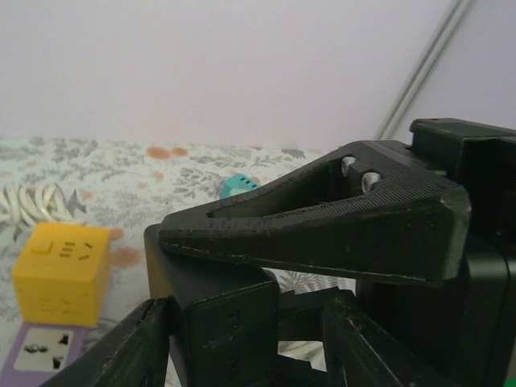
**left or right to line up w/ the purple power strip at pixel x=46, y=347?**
left

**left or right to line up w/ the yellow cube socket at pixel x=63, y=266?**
left

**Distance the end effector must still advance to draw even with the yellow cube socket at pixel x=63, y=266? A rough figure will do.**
14 cm

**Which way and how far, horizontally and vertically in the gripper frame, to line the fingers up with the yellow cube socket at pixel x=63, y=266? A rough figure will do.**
14 cm left, 9 cm down

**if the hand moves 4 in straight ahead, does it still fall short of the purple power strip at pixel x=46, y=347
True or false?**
true

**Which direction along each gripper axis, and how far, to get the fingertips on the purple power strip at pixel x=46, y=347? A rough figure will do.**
15 cm left, 15 cm down, 12 cm forward

